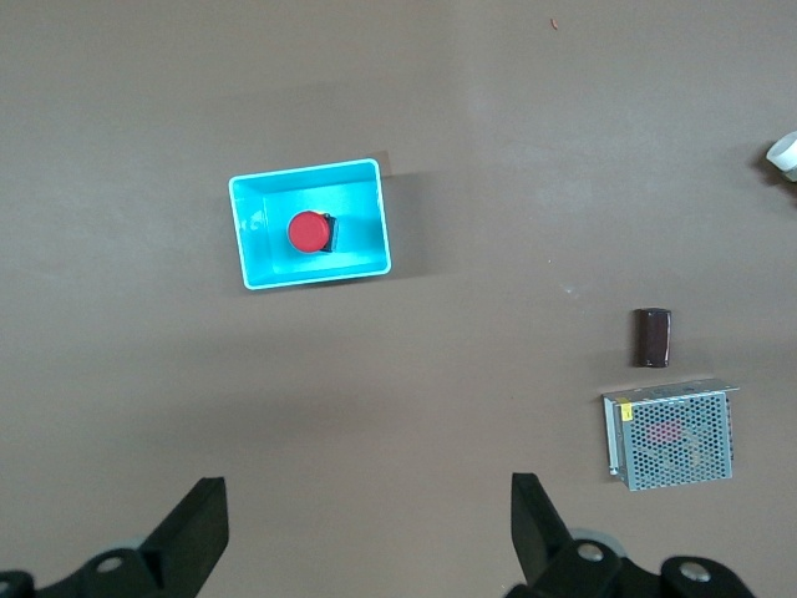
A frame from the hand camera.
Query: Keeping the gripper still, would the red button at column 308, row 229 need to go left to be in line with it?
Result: no
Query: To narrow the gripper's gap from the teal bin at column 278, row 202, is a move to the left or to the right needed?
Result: left
